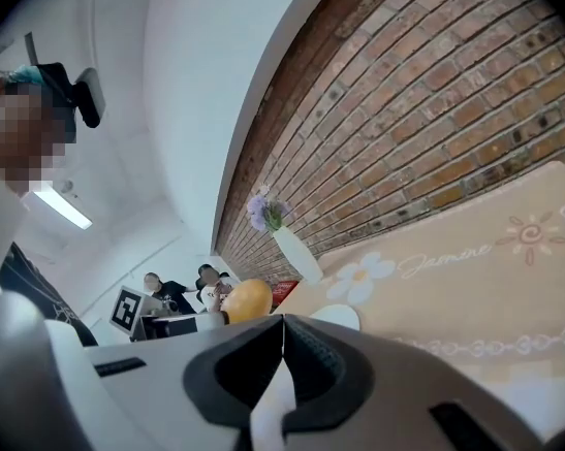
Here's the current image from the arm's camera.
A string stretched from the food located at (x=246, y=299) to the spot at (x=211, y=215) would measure 143.4 cm.
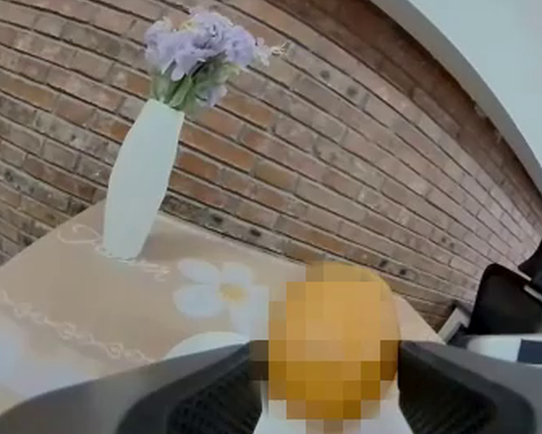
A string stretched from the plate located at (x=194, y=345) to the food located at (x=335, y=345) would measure 21.3 cm.
